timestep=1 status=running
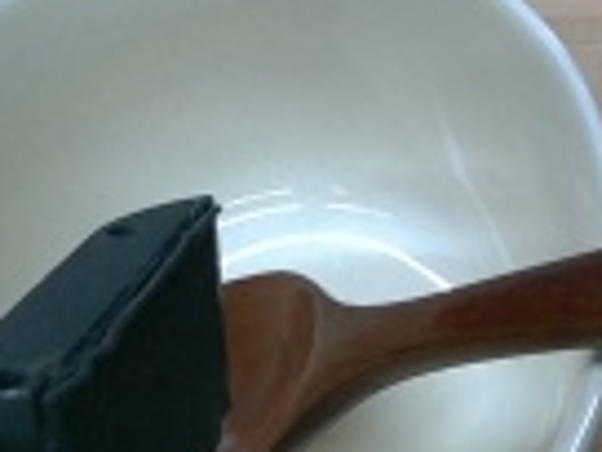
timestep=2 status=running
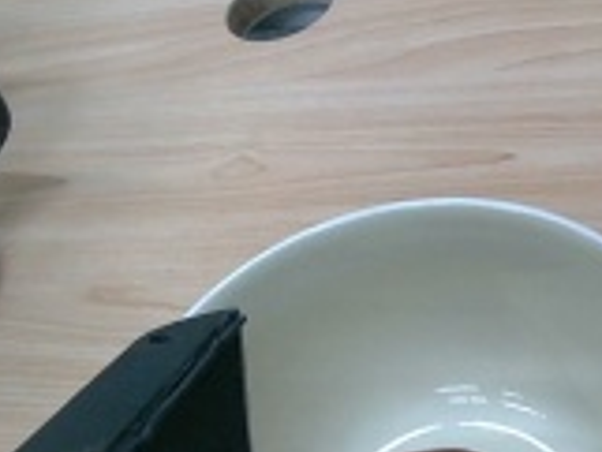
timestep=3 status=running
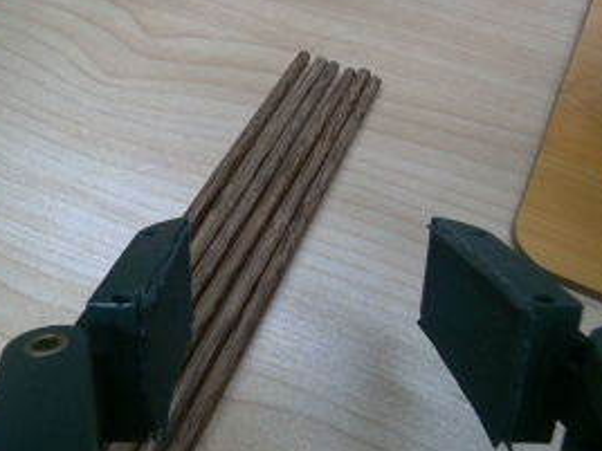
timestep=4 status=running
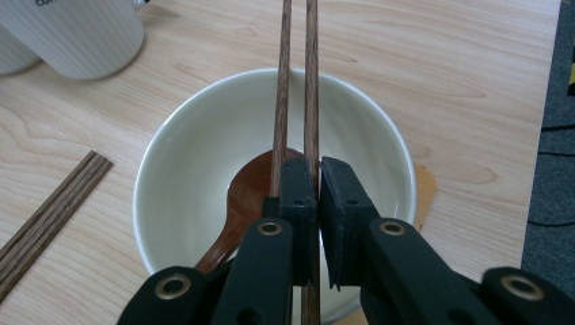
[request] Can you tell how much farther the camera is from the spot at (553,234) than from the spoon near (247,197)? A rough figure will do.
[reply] about 0.57m
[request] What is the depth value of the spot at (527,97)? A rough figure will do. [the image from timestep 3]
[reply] about 0.18m
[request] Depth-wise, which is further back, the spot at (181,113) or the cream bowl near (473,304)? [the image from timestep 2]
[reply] the spot at (181,113)
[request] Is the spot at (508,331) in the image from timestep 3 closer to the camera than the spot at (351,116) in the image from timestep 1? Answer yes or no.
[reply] yes
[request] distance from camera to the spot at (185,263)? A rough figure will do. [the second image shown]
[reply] about 0.29m
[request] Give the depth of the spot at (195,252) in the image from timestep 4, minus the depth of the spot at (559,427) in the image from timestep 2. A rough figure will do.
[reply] -0.04m
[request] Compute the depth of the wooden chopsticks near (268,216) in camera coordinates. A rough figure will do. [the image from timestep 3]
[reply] about 0.15m
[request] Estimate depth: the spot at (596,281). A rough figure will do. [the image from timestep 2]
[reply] about 0.16m
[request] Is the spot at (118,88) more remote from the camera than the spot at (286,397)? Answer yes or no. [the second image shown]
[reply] yes
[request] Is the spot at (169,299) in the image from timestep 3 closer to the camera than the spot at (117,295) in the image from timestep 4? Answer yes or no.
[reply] yes
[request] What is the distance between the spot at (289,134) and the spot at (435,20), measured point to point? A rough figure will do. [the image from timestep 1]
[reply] about 0.04m
